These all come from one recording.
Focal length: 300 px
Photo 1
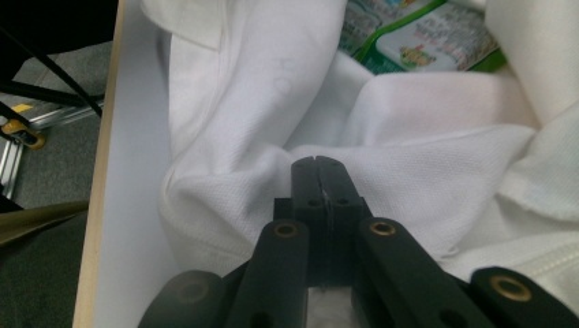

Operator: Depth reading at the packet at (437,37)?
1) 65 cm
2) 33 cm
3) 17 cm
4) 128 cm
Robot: 3)
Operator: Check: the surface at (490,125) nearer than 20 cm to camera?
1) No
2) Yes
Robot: 2)
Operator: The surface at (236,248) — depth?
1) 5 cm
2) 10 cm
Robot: 2)
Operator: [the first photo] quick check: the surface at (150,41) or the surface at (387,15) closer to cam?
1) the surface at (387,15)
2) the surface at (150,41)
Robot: 1)
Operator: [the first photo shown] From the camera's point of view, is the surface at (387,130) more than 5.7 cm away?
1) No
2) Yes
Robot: 2)
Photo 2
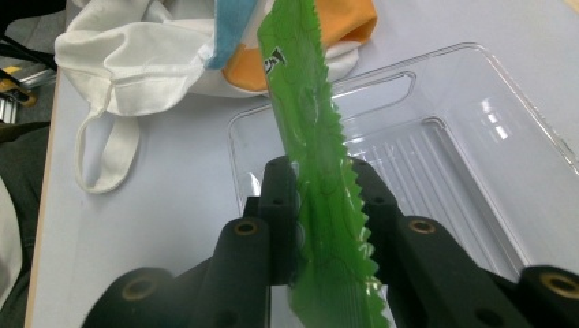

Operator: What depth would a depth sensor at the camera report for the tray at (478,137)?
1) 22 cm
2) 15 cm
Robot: 1)
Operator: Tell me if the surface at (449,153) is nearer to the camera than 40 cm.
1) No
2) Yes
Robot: 2)
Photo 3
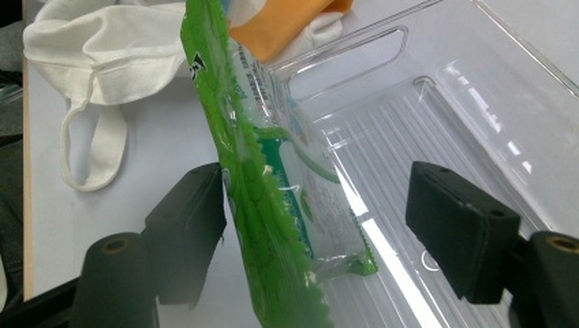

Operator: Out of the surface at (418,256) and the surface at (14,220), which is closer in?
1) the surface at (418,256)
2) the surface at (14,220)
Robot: 1)
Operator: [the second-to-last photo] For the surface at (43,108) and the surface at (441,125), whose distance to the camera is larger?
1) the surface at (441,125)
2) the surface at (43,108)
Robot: 2)
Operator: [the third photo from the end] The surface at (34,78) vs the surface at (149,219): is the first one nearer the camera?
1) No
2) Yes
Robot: 1)
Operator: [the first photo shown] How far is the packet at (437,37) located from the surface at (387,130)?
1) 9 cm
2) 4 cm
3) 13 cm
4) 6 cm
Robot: 1)
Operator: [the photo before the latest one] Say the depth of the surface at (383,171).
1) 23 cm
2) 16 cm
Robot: 1)
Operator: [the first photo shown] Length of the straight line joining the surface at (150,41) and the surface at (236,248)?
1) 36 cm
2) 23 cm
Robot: 2)
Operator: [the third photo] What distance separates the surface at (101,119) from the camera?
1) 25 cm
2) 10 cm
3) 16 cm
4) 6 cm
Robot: 1)
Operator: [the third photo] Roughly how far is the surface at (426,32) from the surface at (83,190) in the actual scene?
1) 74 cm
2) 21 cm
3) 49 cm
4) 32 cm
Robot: 4)
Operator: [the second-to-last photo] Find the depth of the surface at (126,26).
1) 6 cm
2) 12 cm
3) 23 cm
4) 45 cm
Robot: 3)
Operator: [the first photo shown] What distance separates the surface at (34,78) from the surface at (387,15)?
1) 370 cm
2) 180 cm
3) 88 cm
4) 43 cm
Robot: 2)
